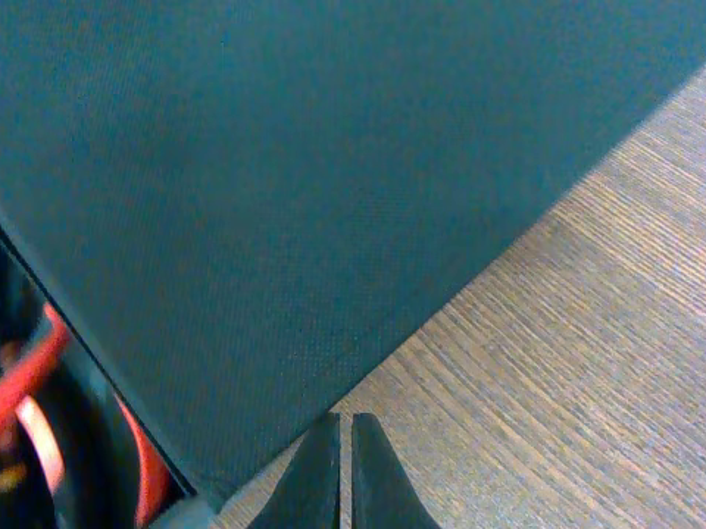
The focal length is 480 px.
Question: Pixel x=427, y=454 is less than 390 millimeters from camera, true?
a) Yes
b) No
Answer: a) Yes

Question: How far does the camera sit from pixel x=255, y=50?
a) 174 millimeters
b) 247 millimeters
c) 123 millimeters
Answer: a) 174 millimeters

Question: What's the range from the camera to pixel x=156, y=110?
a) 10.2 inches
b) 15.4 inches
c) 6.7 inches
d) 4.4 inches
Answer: c) 6.7 inches

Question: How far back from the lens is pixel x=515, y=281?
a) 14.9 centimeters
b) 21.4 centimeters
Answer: b) 21.4 centimeters

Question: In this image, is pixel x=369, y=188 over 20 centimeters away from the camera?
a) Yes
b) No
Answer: b) No

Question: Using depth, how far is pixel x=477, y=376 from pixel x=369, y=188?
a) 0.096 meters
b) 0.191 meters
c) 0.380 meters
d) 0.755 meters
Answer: a) 0.096 meters

